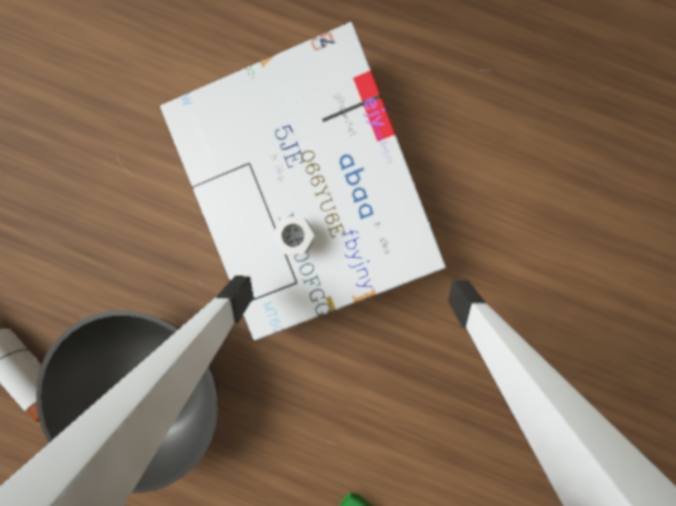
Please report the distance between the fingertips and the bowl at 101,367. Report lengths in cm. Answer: 18.5
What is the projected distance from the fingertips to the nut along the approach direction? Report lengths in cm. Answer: 1.9
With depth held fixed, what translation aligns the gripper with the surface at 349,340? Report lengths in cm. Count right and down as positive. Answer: [-0.2, +5.5]
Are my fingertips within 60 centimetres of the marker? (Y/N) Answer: Y
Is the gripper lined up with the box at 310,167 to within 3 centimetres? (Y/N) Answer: N
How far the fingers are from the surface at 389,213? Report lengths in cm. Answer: 4.7
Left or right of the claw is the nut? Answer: left
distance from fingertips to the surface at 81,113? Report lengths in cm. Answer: 22.4
